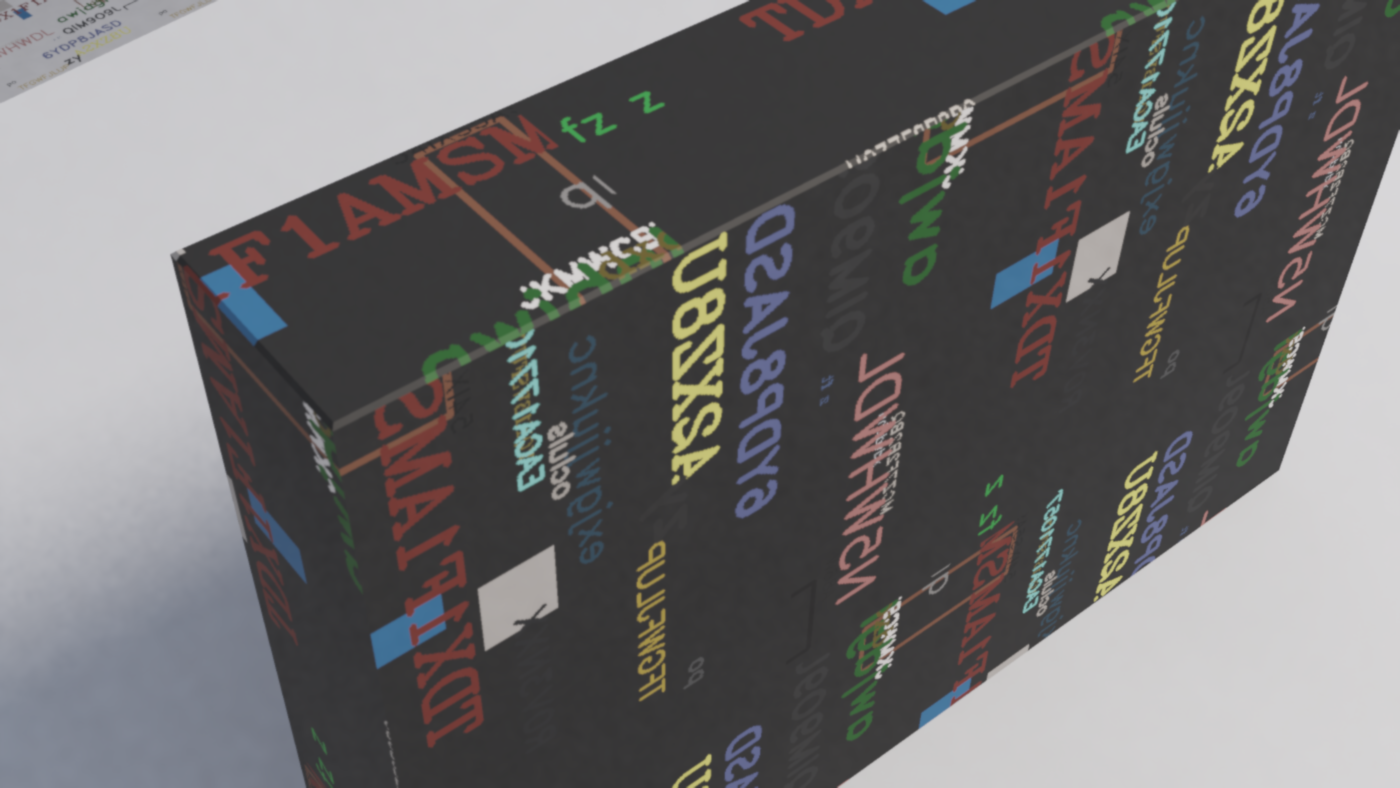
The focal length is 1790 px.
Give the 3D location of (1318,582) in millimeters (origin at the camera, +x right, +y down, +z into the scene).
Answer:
(168, 51, 487)

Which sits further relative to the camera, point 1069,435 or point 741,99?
point 1069,435

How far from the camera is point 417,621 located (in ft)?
0.941

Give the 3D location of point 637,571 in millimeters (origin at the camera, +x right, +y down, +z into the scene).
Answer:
(-11, 32, 321)

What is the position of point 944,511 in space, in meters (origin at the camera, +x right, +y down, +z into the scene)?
(0.053, 0.025, 0.388)

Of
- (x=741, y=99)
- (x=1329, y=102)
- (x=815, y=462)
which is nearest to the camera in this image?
(x=741, y=99)

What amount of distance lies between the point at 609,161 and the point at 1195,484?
24.5 centimetres

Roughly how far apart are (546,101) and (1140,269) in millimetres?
146

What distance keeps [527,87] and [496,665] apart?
374 mm

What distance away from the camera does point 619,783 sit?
1.191ft

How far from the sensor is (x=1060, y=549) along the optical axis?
17.45 inches

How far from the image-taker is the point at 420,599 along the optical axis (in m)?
0.284

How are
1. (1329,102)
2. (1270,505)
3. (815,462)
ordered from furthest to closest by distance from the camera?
(1270,505) → (1329,102) → (815,462)

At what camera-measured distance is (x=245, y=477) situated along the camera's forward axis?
0.300 m

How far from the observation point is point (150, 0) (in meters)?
2.370

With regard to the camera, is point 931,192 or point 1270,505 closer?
point 931,192

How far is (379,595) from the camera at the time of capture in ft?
0.907

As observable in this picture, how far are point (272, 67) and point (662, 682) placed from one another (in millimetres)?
381

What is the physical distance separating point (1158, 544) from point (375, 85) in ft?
1.075

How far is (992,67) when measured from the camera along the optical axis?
312mm

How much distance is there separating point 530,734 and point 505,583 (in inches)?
1.78

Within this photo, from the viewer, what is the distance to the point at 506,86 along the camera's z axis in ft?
2.122

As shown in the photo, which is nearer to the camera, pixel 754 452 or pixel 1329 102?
pixel 754 452
